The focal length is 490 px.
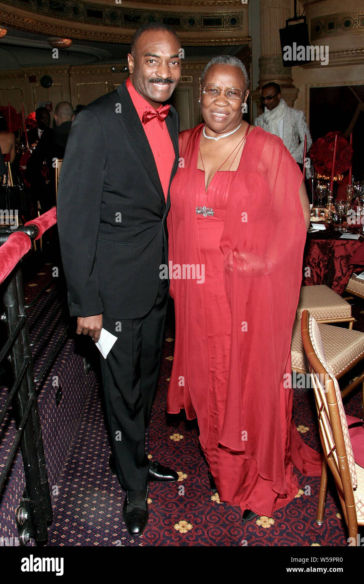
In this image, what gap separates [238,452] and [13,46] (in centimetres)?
1012

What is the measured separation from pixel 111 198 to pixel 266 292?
0.68m

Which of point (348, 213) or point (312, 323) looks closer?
point (312, 323)

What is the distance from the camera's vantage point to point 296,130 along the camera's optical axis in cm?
562

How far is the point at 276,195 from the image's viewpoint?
5.85 feet

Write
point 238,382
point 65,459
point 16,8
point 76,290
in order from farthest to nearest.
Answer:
point 16,8 > point 65,459 > point 238,382 > point 76,290

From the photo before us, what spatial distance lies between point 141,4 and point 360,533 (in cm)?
923

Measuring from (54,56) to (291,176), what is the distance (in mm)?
10559

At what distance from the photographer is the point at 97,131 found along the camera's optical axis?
5.12 feet

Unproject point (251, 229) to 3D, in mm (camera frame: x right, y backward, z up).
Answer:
(255, -1812, 230)

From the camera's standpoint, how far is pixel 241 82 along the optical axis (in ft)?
5.82

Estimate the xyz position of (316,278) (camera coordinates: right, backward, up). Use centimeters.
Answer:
(98, -360, 10)

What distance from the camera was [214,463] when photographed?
212 centimetres

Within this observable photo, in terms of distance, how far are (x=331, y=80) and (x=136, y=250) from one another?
772cm

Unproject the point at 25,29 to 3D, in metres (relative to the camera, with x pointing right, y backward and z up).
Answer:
(-2.38, -7.50, 3.99)

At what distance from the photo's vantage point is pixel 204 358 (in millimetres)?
2051

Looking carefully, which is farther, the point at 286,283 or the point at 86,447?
the point at 86,447

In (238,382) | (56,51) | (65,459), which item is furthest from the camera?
(56,51)

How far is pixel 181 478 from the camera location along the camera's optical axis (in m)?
2.27

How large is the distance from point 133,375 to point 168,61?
3.68 feet

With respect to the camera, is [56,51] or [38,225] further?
[56,51]

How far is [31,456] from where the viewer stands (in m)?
1.74

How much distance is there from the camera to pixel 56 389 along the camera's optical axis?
231 cm
